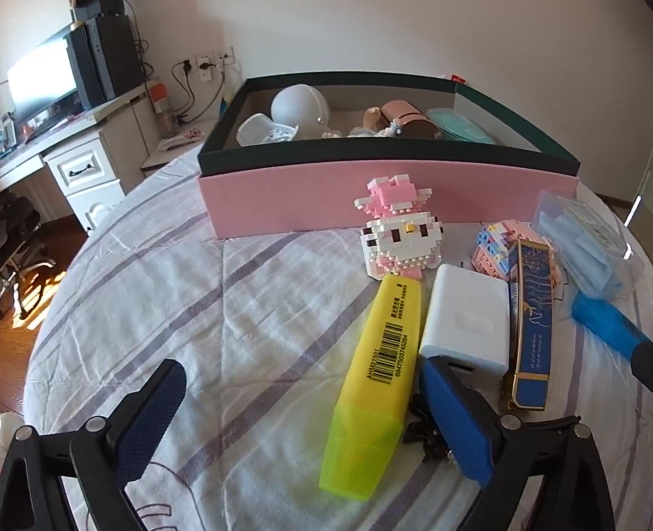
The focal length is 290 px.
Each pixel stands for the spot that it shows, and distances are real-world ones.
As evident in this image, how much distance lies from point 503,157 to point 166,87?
140.7cm

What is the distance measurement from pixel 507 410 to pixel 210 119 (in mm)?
1415

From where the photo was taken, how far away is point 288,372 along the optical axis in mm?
116

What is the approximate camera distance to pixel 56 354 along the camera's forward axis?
4.32 inches

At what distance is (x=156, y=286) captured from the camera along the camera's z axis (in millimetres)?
147

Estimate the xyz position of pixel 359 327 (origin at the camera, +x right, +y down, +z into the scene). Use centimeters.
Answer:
(1.5, 2.8, 13.2)

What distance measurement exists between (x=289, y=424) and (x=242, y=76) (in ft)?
4.48

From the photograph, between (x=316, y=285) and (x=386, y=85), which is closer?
(x=316, y=285)

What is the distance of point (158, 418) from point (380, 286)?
11.8 centimetres

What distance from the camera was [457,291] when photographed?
12.3 centimetres

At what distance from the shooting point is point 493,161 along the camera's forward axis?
15.7 cm

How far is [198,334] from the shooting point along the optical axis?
0.13 metres

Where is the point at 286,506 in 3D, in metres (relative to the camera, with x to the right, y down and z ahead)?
(-0.012, 0.084, 0.077)

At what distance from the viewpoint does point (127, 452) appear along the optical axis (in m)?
0.06

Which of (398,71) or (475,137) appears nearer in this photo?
(475,137)

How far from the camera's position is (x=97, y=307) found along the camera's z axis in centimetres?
13.4

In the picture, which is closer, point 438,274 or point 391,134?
point 438,274
